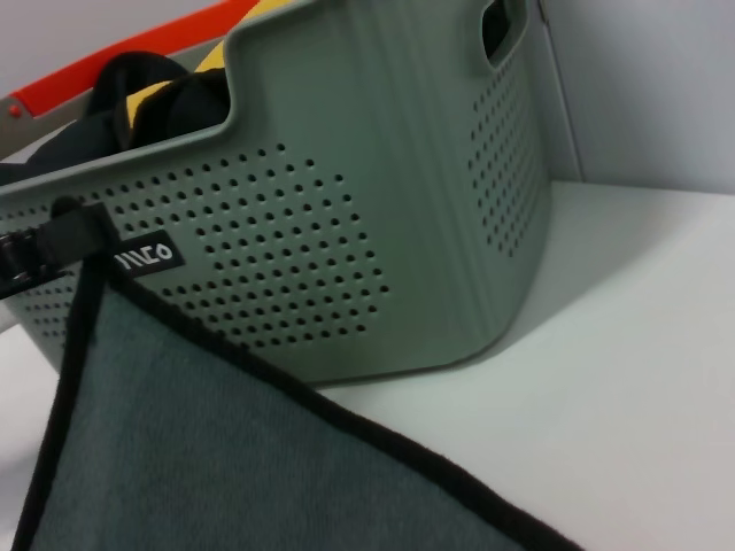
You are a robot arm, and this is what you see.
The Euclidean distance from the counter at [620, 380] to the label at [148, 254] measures 24.1 cm.
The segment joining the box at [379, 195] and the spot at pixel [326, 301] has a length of 7.2 cm.
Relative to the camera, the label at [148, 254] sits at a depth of 36.2 cm.
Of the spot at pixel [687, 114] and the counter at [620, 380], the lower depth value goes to the counter at [620, 380].
